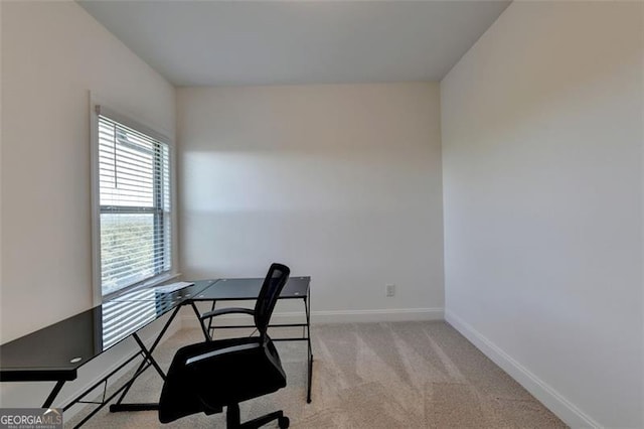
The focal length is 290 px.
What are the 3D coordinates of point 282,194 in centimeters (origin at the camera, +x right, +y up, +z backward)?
(-44, 22, -323)

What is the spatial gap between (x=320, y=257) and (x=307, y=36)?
210 cm

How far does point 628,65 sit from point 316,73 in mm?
2304

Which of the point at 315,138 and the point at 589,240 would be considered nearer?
the point at 589,240

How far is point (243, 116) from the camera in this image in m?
3.24

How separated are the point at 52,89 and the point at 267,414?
92.6 inches

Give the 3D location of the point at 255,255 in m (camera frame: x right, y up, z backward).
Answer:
(-0.73, -0.45, -3.23)

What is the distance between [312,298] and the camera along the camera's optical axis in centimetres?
324

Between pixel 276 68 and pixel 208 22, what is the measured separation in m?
0.80

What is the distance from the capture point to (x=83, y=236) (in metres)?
1.98

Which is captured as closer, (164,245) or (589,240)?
(589,240)

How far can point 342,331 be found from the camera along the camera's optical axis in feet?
9.89

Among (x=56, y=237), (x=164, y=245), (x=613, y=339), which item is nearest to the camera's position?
(x=613, y=339)

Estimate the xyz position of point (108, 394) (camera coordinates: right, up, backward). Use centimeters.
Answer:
(-151, -127, -207)

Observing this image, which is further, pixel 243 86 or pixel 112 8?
pixel 243 86

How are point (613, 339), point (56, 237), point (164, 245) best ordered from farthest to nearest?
point (164, 245), point (56, 237), point (613, 339)

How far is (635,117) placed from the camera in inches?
50.3

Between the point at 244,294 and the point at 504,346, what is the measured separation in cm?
200

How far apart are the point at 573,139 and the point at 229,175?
113 inches

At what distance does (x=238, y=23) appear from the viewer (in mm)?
2170

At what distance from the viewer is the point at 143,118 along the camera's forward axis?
264cm

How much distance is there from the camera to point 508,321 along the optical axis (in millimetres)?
2180

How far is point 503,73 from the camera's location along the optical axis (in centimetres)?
218
